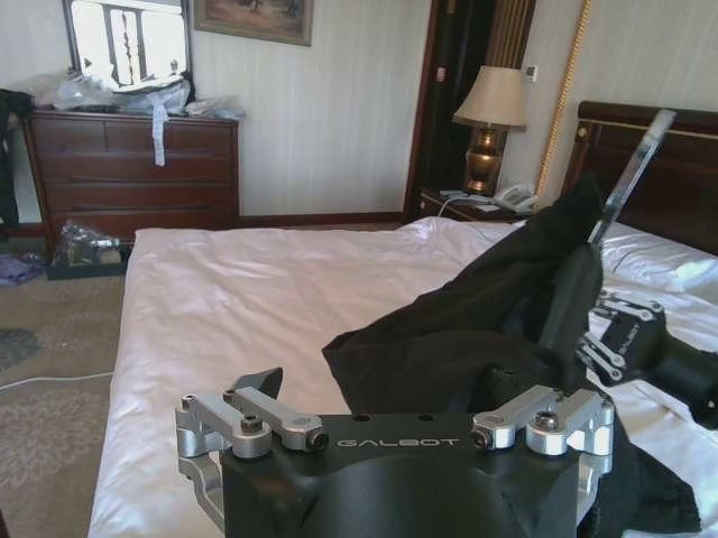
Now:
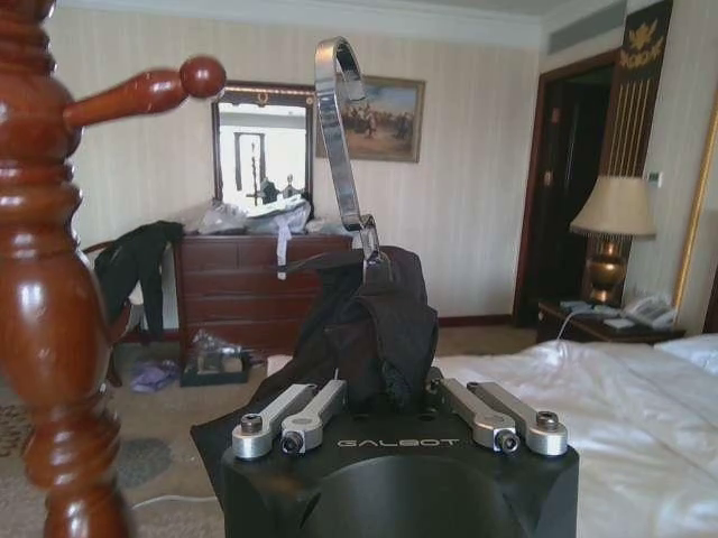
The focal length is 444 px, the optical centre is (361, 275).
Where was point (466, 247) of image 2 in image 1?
[359, 142]
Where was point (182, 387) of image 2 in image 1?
[50, 280]
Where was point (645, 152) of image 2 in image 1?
[525, 47]
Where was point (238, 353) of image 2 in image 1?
[116, 246]
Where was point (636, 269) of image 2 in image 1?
[509, 161]
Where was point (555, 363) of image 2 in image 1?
[425, 237]
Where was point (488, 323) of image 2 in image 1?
[380, 220]
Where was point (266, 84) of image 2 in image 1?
out of view
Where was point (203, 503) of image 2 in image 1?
[78, 382]
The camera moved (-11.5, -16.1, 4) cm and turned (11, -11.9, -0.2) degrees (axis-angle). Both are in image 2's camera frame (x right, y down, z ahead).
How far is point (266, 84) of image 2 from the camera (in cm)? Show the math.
Match in image 1: out of view, so can't triangulate
Depth: about 310.8 cm
